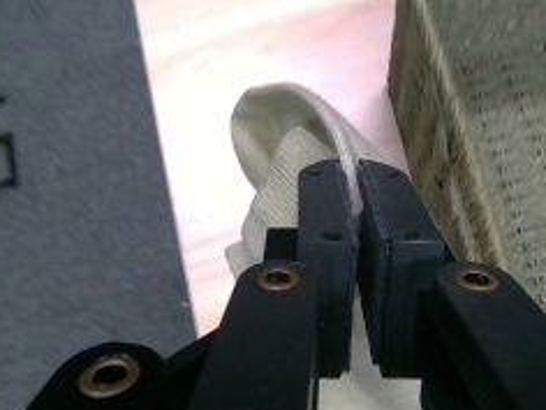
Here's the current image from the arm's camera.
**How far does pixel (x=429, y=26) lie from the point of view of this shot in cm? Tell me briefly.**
Maybe 20cm.

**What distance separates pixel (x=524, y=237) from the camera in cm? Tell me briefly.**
It's about 29cm away.

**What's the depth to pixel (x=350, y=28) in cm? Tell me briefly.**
That's 34cm.

